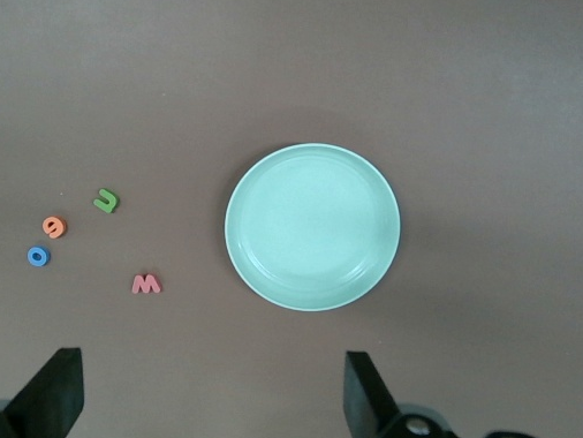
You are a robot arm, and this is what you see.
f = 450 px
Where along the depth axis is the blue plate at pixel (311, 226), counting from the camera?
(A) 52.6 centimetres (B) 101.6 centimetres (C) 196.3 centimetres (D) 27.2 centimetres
A

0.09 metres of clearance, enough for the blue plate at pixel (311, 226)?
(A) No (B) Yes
A

